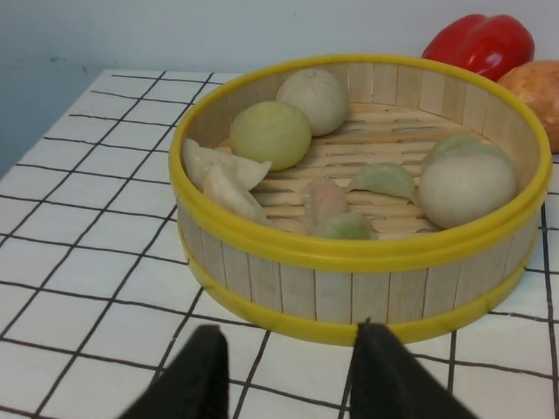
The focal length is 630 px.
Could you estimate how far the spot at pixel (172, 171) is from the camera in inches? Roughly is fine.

14 in

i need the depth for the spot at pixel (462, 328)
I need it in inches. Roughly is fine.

13 in

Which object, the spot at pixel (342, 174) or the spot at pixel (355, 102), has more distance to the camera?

the spot at pixel (355, 102)

